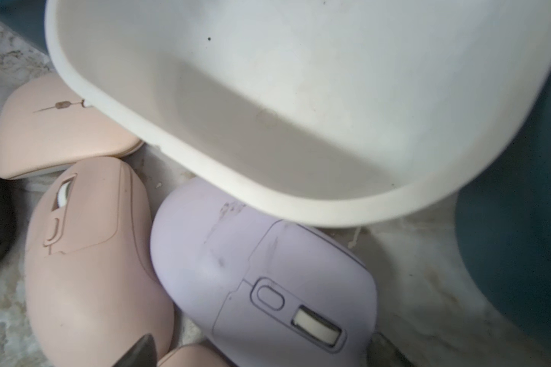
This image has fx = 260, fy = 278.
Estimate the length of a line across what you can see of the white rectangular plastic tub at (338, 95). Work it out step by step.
Actual size ≈ 11.9 cm
Edges: (90, 101), (533, 101)
Size in the image = 533 - 90 = 443 px
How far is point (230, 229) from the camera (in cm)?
9.7
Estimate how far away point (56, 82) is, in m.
0.148
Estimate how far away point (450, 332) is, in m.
0.105
